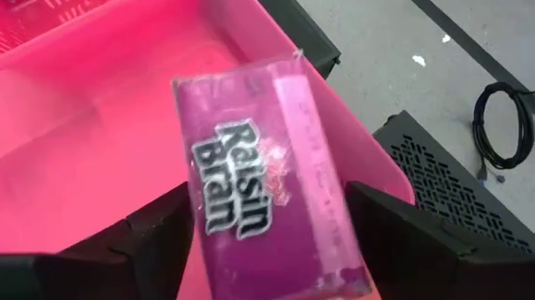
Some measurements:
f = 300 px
[request] In this picture, the pink tray seen at (82, 132) is left of the gripper or right?
[reply] left
[request] In the gripper's frame, what is the left/right and up/down move toward the Raisin Bran box seen at (261, 191)?
[reply] left: 5 mm and up: 16 mm
[request] Looking down the gripper's axis, how far ahead of the tips is the pink tray seen at (82, 132)?
[reply] roughly 106 mm
